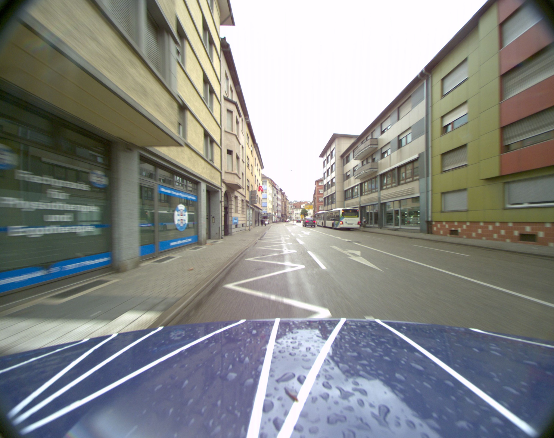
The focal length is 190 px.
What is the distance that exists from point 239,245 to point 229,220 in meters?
5.75

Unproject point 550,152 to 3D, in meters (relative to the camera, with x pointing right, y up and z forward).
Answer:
(12.49, 3.15, 8.91)

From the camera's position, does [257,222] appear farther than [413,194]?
Yes

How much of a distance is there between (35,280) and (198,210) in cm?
700

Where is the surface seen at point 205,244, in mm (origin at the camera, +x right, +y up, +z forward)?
(-4048, -1296, 10888)

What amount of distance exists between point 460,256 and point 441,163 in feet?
35.0

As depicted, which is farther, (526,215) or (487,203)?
(487,203)

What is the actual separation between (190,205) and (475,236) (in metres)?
17.8

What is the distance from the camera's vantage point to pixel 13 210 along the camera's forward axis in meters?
3.17

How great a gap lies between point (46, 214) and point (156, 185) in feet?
11.6

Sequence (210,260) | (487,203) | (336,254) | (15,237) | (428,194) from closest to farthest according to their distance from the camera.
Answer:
1. (15,237)
2. (210,260)
3. (336,254)
4. (487,203)
5. (428,194)

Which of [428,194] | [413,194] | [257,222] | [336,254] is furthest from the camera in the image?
[257,222]

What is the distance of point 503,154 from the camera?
35.8 feet

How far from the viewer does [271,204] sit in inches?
2829

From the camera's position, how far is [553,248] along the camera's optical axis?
29.8ft

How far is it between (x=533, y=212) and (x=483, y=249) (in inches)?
122

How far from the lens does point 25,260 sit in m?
3.39

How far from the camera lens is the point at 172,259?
7518 millimetres

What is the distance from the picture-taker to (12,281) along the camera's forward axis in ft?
10.4

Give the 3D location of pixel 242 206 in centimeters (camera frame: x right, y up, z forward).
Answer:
(-417, 171, 2301)

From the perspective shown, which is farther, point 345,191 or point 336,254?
point 345,191

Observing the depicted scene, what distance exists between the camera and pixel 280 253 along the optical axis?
30.7ft

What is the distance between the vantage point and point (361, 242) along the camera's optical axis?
40.3ft
